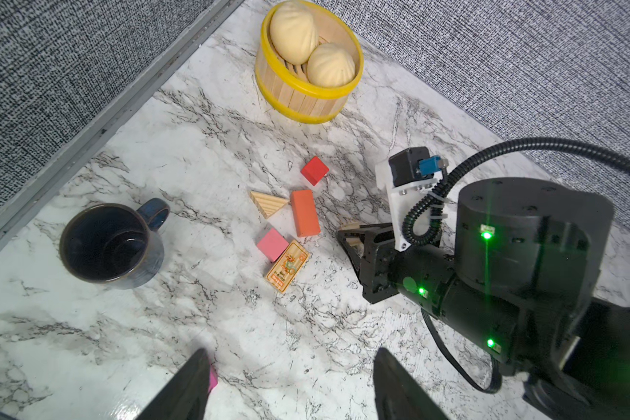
the dark mug left/right from fingers: Left by 19 cm
depth to the tan triangle at (x=269, y=203): 33 cm
the orange bar at (x=301, y=197) separation from fingertips: 26 cm
left or right the pink cube at (x=272, y=246): Left
